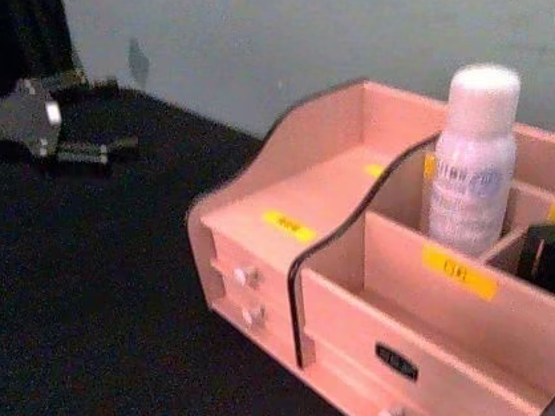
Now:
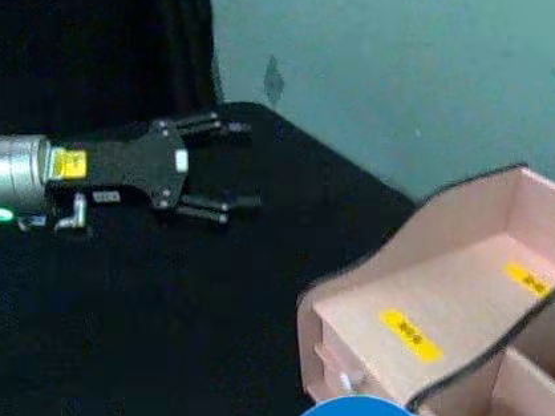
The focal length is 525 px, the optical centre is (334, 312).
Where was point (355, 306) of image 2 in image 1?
[239, 213]
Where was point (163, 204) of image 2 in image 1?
[43, 152]
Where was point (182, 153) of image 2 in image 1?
[53, 107]
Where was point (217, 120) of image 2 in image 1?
[82, 77]
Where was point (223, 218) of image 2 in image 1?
[104, 159]
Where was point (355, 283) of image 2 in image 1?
[237, 196]
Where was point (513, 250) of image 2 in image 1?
[370, 156]
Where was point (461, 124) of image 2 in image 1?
[315, 66]
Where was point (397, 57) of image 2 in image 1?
[249, 15]
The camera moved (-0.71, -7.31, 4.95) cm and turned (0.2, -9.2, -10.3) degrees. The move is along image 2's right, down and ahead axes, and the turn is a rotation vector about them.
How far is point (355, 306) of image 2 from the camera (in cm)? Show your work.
Same point in image 1: (239, 213)
Lens distortion: small
Without the rotation = (239, 213) rotated by (-0.2, 9.2, 10.3) degrees = (343, 209)
Disparity in y = 209 − 306 = -97 px
Pixels from centre = 209 − 312 = -103 px
Depth = (focal length × move down − pixels from centre × move ahead) / disparity = (525 × (-7.31) − (-103) × 4.95) / (-97) = (-3837.75 − (-509.85)) / (-97) = -3327.9 / (-97) = 34.3 cm
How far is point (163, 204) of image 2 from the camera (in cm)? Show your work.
Same point in image 1: (43, 152)
Lens distortion: small
Without the rotation = (43, 152) rotated by (-0.2, 9.2, 10.3) degrees = (175, 126)
Disparity in y = 126 − 204 = -78 px
Pixels from centre = 126 − 312 = -186 px
Depth = (focal length × move down − pixels from centre × move ahead) / disparity = (525 × (-7.31) − (-186) × 4.95) / (-78) = (-3837.75 − (-920.7)) / (-78) = -2917.05 / (-78) = 37.4 cm
